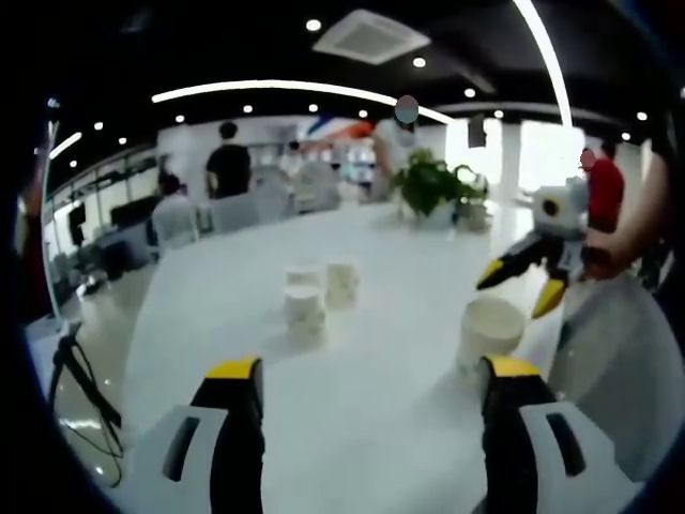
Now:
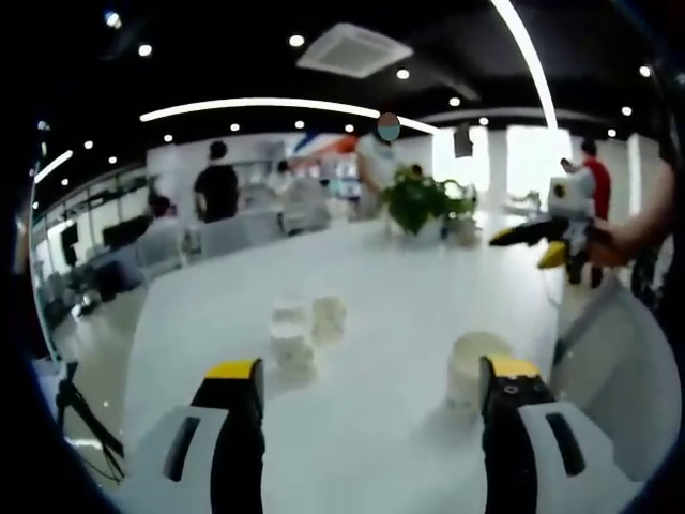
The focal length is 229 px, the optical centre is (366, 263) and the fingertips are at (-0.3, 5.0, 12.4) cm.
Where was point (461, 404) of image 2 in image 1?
[474, 368]
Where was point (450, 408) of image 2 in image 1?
[461, 374]
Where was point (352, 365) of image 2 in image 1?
[363, 332]
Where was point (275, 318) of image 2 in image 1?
[289, 281]
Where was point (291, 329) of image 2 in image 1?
[305, 290]
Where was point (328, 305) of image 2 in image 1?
[341, 273]
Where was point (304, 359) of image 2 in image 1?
[317, 321]
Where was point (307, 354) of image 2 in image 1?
[320, 317]
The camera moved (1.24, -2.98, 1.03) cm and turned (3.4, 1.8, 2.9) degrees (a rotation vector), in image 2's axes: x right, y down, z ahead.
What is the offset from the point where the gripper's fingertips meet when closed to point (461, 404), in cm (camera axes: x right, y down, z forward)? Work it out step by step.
In image 1: (474, 368)
Lens distortion: too large to triangulate
Estimated depth ≈ 19.7 cm
Right of the camera ≈ 10.4 cm
Down from the camera ≈ 15.2 cm
Offset = (right, down, depth) - fingertips = (10.4, 15.2, 19.7) - (-0.3, 5.0, 12.4) = (10.7, 10.2, 7.3) cm
If I closed now, would that point be between the fingertips? no
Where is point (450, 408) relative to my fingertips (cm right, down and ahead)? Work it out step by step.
In image 1: (461, 374)
Lens distortion: too large to triangulate
Estimated depth ≈ 22.0 cm
Right of the camera ≈ 10.1 cm
Down from the camera ≈ 17.4 cm
Offset = (right, down, depth) - fingertips = (10.1, 17.4, 22.0) - (-0.3, 5.0, 12.4) = (10.4, 12.4, 9.6) cm
If I closed now, would that point be between the fingertips? no
